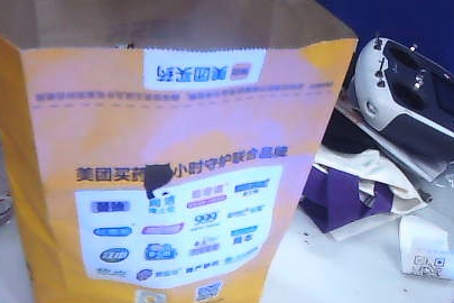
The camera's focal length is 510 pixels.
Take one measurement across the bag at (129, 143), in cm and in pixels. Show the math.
Actual size ≈ 17.7 cm
Endpoints: (7, 166), (331, 107)
Apparent size = √((331 - 7)² + (166 - 107)²) = 329 px
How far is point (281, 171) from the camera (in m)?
0.290
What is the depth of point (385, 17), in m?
0.699
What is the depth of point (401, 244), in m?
0.554
